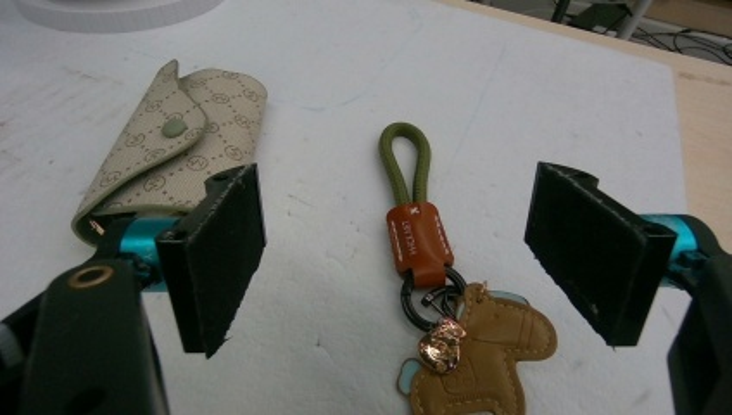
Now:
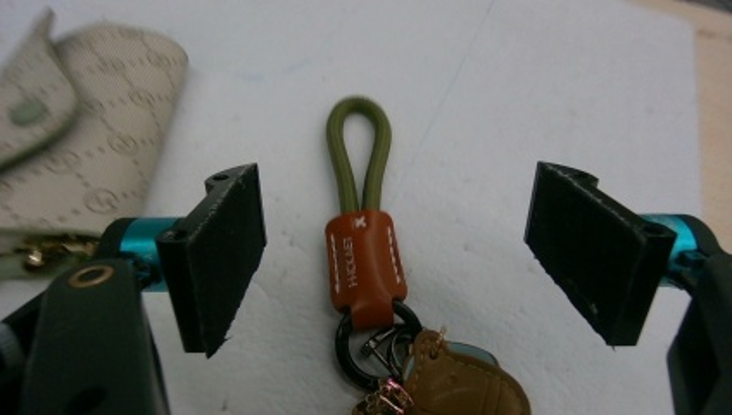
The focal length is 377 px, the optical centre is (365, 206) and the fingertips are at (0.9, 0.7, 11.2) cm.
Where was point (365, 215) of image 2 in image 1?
[417, 206]
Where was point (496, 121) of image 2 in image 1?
[512, 142]
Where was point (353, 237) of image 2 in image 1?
[409, 221]
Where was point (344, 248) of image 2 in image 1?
[403, 228]
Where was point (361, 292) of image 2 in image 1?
[419, 260]
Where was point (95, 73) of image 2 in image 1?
[211, 103]
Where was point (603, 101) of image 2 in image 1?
[600, 126]
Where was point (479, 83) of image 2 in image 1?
[496, 113]
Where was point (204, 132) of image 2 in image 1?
[282, 149]
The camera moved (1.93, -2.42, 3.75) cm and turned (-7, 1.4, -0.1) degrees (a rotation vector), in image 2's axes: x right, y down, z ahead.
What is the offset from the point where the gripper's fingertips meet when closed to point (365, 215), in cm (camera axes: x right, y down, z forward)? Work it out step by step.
In image 1: (417, 206)
Lens distortion: small
Corrected for the turn = (417, 206) rotated by (7, -1.4, 0.1) degrees = (408, 160)
Disparity in y = 160 - 215 = -55 px
Pixels from centre = 160 - 206 = -46 px
Depth = (focal length * move down - pixels from centre * move ahead) / disparity = (377 * (-2.42) - (-46) * 3.75) / (-55) = (-912.34 - (-172.5)) / (-55) = -739.84 / (-55) = 13.5 cm
Right of the camera = (x - centre x) * depth / focal length = (365 - 365) * 13.5 / 377 = 0.0 cm
Down from the camera = (y - centre y) * depth / focal length = (215 - 206) * 13.5 / 377 = 0.3 cm
Offset = (right, down, depth) - fingertips = (0.0, 0.3, 13.5) - (0.9, 0.7, 11.2) = (-0.9, -0.4, 2.3) cm
Between the fingers? no
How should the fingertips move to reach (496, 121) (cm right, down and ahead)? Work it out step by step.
In image 1: (512, 142)
Lens distortion: small
Corrected for the turn = (512, 142) rotated by (7, -1.4, 0.1) degrees = (506, 94)
Disparity in y = 94 - 121 = -27 px
Pixels from centre = 94 - 206 = -112 px
Depth = (focal length * move down - pixels from centre * move ahead) / disparity = (377 * (-2.42) - (-112) * 3.75) / (-27) = (-912.34 - (-420)) / (-27) = -492.34 / (-27) = 18.2 cm
Right of the camera = (x - centre x) * depth / focal length = (496 - 365) * 18.2 / 377 = 6.3 cm
Down from the camera = (y - centre y) * depth / focal length = (121 - 206) * 18.2 / 377 = -4.1 cm
Offset = (right, down, depth) - fingertips = (6.3, -4.1, 18.2) - (0.9, 0.7, 11.2) = (5.4, -4.8, 7.0) cm
Between the fingers? no
